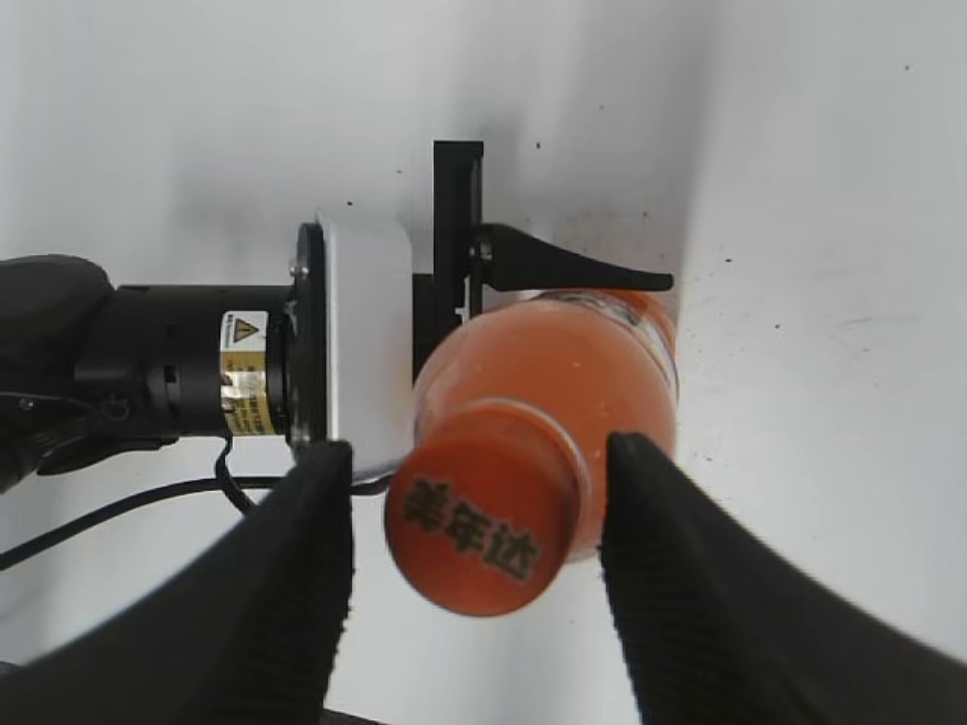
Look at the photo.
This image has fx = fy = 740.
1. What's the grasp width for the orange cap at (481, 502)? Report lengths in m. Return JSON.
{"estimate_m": 0.030}
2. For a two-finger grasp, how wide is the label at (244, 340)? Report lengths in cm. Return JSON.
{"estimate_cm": 1.5}
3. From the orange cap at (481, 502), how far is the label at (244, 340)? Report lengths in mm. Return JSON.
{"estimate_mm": 162}
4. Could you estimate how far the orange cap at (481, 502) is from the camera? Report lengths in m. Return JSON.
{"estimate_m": 0.109}
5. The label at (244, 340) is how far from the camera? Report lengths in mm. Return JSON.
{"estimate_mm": 248}
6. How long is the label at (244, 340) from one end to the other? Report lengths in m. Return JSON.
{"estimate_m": 0.043}
